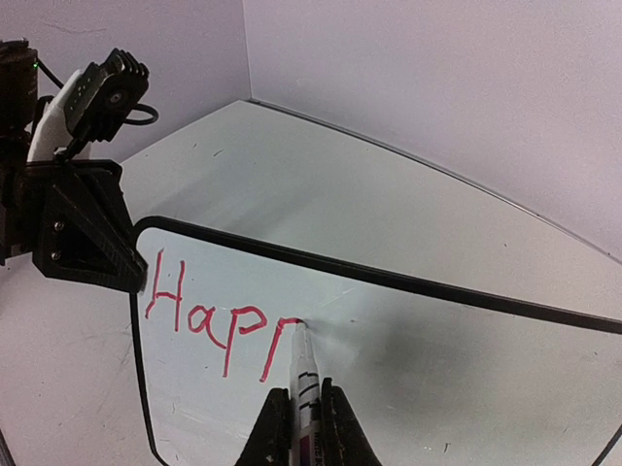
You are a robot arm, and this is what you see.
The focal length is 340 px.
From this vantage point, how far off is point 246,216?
Approximately 45.6 centimetres.
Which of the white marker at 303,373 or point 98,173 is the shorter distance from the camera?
It's the white marker at 303,373.
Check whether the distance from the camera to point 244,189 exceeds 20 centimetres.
Yes
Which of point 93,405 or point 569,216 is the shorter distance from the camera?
Point 93,405.
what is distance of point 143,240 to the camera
I'd say 16.6 centimetres.
